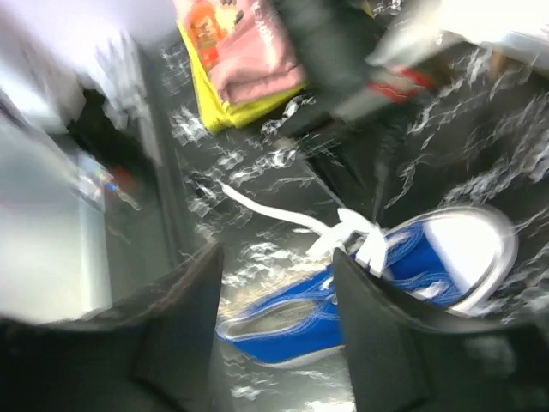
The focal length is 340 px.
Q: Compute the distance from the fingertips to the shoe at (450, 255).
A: 19.4cm
